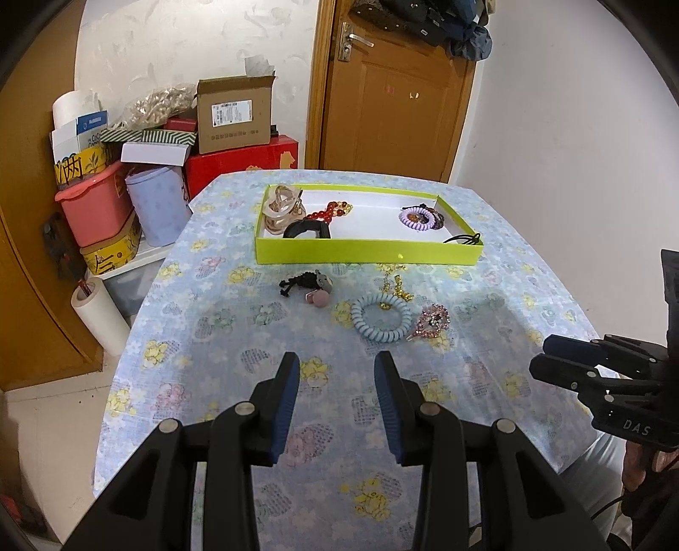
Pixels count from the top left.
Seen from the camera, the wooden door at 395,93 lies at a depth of 90 cm.
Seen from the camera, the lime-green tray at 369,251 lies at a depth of 28 cm.
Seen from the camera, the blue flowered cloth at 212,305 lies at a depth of 22 cm.
